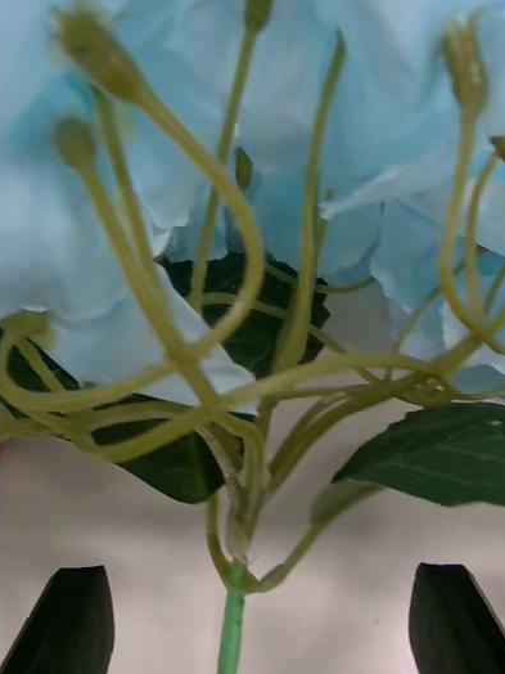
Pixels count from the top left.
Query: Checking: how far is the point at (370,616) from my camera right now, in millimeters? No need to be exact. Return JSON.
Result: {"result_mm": 124}
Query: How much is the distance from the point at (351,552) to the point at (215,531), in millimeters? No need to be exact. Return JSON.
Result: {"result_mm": 35}
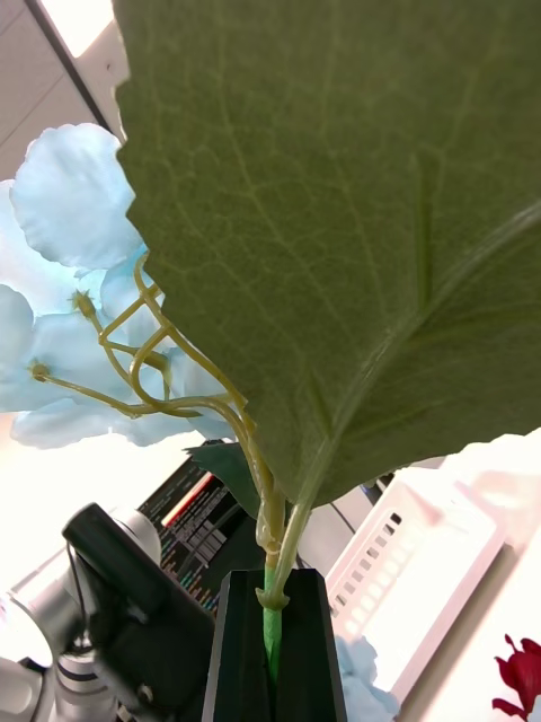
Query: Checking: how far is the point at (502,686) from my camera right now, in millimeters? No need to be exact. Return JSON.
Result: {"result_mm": 436}
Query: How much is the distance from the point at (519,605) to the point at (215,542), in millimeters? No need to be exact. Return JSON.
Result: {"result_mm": 1639}
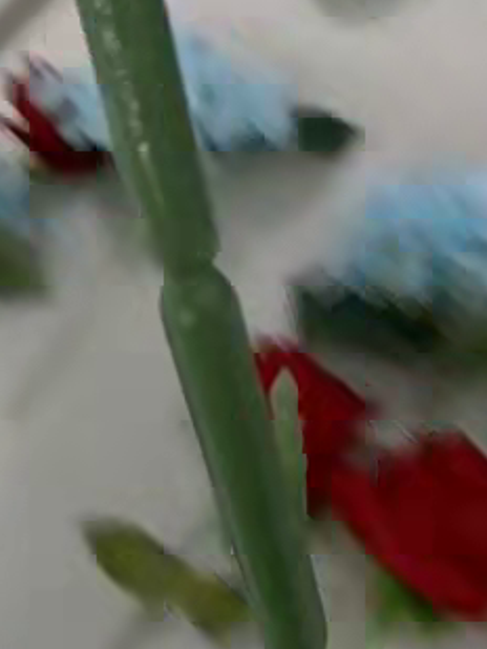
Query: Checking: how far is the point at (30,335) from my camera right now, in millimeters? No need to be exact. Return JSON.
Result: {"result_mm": 575}
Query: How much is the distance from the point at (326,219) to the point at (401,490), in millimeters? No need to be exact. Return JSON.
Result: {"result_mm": 207}
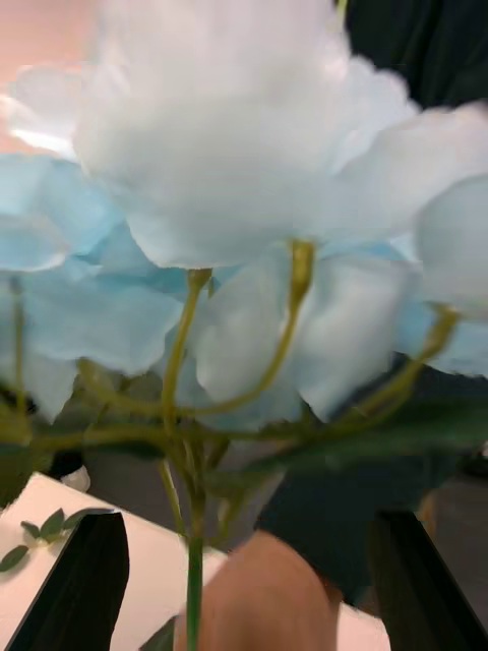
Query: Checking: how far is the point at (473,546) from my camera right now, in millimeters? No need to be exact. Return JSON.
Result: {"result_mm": 1209}
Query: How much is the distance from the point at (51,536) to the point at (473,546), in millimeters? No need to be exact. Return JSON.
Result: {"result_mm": 1226}
